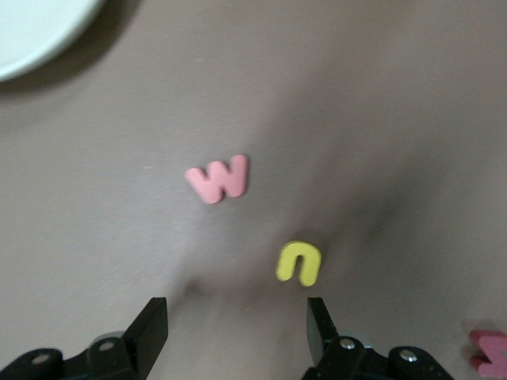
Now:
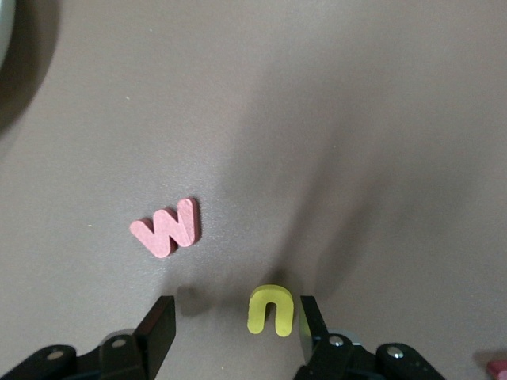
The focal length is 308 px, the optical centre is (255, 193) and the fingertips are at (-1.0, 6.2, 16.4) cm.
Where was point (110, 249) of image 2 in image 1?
[162, 191]
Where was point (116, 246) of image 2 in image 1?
[169, 189]
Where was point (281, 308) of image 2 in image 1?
[309, 261]
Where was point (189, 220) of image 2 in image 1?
[240, 174]
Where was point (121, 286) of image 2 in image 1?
[167, 225]
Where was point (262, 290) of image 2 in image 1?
[294, 244]
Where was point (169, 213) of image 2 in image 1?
[222, 165]
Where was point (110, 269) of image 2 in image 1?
[160, 209]
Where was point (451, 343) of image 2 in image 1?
[444, 312]
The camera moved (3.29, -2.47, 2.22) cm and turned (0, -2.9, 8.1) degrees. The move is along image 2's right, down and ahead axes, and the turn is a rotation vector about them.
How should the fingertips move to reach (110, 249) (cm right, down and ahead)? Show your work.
In image 1: (162, 191)
Lens distortion: small
Without the rotation = (162, 191) rotated by (0, 2.9, -8.1) degrees = (179, 203)
Disparity in x = 179 - 110 = 69 px
Pixels from centre = 179 - 255 = -76 px
Depth = (focal length * move right - pixels from centre * move ahead) / disparity = (308 * 3.29 - (-76) * 2.22) / 69 = (1013.32 - (-168.72)) / 69 = 1182.04 / 69 = 17.1 cm
Right of the camera = (x - centre x) * depth / focal length = (110 - 255) * 17.1 / 308 = -8.1 cm
Down from the camera = (y - centre y) * depth / focal length = (249 - 193) * 17.1 / 308 = 3.1 cm
Offset = (right, down, depth) - fingertips = (-8.1, 3.1, 17.1) - (-1.0, 6.2, 16.4) = (-7.1, -3.1, 0.7) cm
Between the fingers? no
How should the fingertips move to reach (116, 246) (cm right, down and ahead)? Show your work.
In image 1: (169, 189)
Lens distortion: small
Without the rotation = (169, 189) rotated by (0, 2.9, -8.1) degrees = (186, 200)
Disparity in x = 186 - 116 = 70 px
Pixels from centre = 186 - 255 = -69 px
Depth = (focal length * move right - pixels from centre * move ahead) / disparity = (308 * 3.29 - (-69) * 2.22) / 70 = (1013.32 - (-153.18)) / 70 = 1166.5 / 70 = 16.7 cm
Right of the camera = (x - centre x) * depth / focal length = (116 - 255) * 16.7 / 308 = -7.5 cm
Down from the camera = (y - centre y) * depth / focal length = (246 - 193) * 16.7 / 308 = 2.9 cm
Offset = (right, down, depth) - fingertips = (-7.5, 2.9, 16.7) - (-1.0, 6.2, 16.4) = (-6.5, -3.3, 0.3) cm
Between the fingers? no
